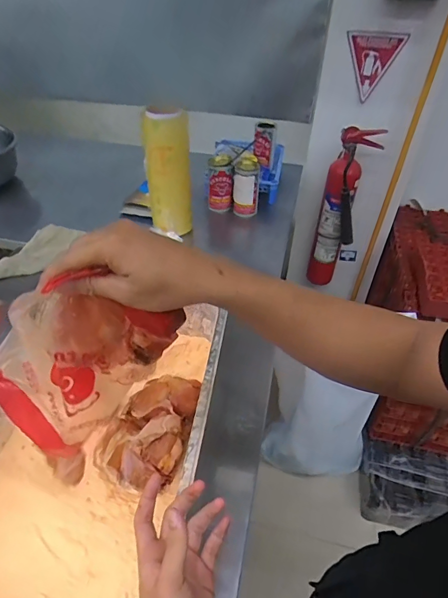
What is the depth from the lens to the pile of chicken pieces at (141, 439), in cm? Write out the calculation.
Edge pixels: (182, 377), (131, 487)
True span across the line of sight ~ 18.5 cm
Span in pixels = sqrt((182 - 131)**2 + (487 - 377)**2) = 121 px
Focal length ~ 390 px
Distance = focal length * true span / span in pixels = 390 * 18.5 / 121 = 59.6 cm
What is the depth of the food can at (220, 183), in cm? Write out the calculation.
Edge pixels: (221, 153), (220, 213)
True span across the line of sight ~ 17.7 cm
Span in pixels = sqrt((221 - 220)**2 + (213 - 153)**2) = 60 px
Distance = focal length * true span / span in pixels = 390 * 17.7 / 60 = 115.0 cm
